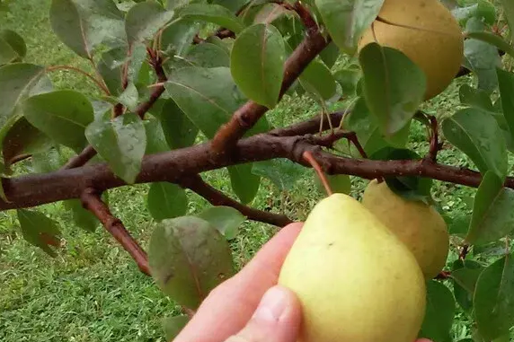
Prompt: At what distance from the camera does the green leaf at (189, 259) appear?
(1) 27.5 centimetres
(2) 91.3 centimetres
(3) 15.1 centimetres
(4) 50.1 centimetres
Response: 4

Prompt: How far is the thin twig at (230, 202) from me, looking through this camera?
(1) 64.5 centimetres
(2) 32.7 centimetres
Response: 1

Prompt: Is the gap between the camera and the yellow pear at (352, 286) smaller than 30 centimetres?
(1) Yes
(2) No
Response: 2

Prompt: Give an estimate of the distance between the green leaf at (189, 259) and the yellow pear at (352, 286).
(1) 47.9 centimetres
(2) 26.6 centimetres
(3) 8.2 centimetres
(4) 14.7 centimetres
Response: 3

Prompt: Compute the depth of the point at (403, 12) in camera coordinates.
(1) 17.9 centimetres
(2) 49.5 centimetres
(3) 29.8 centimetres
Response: 2

